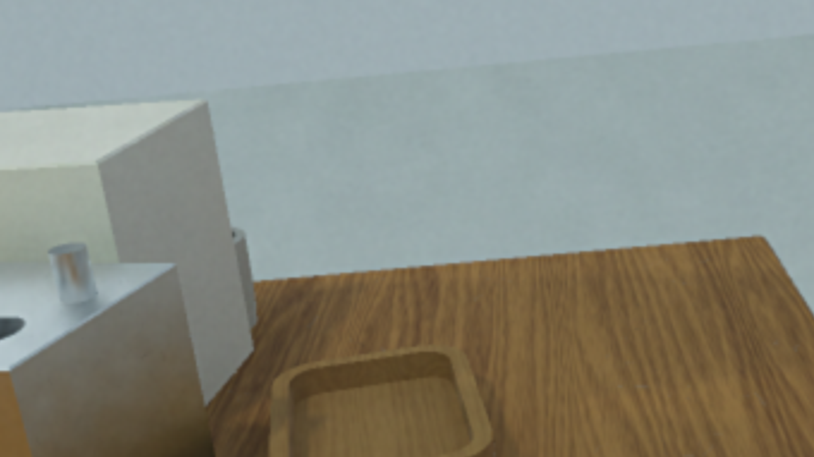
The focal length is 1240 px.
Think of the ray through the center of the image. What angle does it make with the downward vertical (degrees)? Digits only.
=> 73
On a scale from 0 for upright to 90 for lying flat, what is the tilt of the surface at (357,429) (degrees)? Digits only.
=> 90
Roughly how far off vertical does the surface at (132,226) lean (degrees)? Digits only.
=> 0
